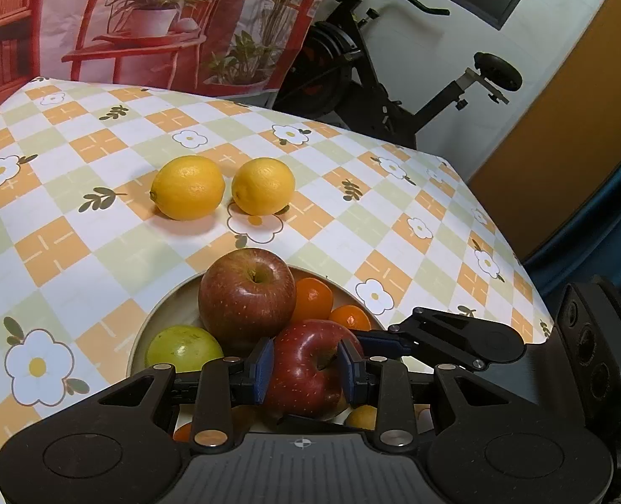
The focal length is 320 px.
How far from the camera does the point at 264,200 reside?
0.278 metres

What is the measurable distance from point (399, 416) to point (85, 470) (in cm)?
7.2

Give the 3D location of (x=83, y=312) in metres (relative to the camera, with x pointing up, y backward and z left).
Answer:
(-0.040, -0.177, 0.159)

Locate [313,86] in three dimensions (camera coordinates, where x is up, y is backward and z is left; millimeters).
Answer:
(751, -1294, -16)

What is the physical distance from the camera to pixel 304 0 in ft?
3.013

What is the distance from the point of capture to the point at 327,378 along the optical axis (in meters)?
0.150

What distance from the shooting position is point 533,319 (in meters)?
0.405

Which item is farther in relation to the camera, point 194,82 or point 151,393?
point 194,82

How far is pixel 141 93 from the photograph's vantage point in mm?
380

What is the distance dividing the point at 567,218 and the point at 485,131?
685mm

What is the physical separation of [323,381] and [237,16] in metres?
1.072

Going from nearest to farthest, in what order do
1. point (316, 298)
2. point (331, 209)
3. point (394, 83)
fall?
point (316, 298), point (331, 209), point (394, 83)

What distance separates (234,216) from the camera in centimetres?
29.4

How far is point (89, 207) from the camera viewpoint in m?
0.230

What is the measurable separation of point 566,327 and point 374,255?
0.219 m

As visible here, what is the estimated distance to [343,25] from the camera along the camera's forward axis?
1085 millimetres

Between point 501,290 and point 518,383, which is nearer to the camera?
point 518,383

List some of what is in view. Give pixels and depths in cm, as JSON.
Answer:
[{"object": "exercise bike", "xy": [373, 92], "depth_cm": 112.3}, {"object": "table", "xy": [57, 248], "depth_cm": 19.4}, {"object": "green fruit", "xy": [183, 353], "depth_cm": 15.1}]
